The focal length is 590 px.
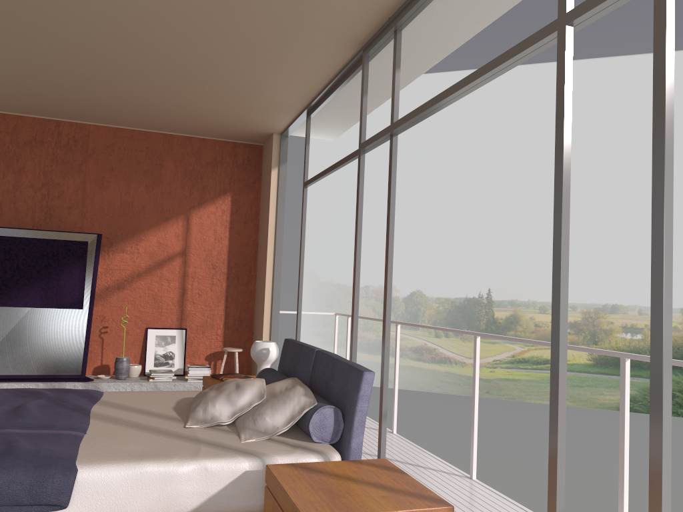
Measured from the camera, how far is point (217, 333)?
7182 millimetres

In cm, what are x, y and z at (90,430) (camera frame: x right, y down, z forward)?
(-127, 88, 299)

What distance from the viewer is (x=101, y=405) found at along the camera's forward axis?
362cm

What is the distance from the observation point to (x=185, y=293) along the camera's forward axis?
7079 millimetres

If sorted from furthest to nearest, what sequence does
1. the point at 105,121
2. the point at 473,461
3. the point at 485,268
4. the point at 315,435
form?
the point at 485,268, the point at 105,121, the point at 473,461, the point at 315,435

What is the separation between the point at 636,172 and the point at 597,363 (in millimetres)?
6900

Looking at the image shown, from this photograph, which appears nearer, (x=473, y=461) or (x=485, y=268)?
(x=473, y=461)

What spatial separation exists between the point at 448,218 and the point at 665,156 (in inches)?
852

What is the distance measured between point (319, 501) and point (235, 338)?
17.3 feet

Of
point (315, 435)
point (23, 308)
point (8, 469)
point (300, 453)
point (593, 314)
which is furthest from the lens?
point (593, 314)

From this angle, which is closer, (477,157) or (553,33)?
(553,33)

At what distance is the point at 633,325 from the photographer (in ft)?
67.7

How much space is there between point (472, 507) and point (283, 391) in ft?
4.49

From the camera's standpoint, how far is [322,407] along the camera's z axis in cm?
294

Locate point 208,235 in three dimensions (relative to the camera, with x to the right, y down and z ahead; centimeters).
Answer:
(-162, -26, 720)

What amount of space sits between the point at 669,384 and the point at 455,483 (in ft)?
8.09

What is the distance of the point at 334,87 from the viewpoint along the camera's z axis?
5.21m

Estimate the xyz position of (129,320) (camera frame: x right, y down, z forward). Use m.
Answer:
(-2.46, 0.75, 6.86)

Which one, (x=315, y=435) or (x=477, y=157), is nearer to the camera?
(x=315, y=435)

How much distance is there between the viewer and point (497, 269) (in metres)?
22.4

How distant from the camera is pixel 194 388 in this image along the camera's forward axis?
6505 millimetres

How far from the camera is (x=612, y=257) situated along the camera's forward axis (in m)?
21.0

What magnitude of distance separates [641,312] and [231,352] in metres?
17.8
